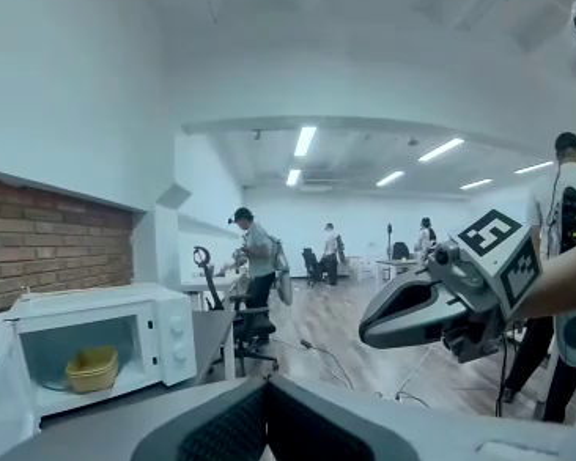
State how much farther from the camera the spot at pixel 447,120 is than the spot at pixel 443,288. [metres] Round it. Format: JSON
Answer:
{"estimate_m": 1.6}
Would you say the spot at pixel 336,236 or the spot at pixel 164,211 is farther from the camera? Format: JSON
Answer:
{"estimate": "spot at pixel 336,236"}
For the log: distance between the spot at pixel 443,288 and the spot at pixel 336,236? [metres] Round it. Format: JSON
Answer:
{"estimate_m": 4.8}
